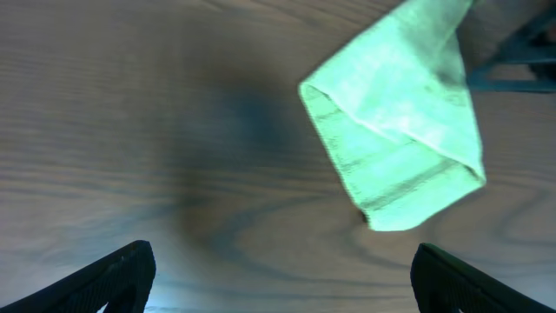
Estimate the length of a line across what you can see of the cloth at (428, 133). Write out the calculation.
Real size ≈ 21.2 cm
Endpoints: (374, 25), (460, 197)
Size in pixels = √((460 − 374)² + (197 − 25)²) = 192 px
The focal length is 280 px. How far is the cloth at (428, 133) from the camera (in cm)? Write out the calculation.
Distance = focal length × real size ÷ size in pixels = 280 × 21.2 ÷ 192 = 30.9 cm
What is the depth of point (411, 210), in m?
0.28
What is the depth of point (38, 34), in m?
0.22
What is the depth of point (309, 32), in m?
0.29
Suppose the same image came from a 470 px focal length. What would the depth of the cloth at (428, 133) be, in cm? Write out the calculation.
Distance = focal length × real size ÷ size in pixels = 470 × 21.2 ÷ 192 = 51.9 cm
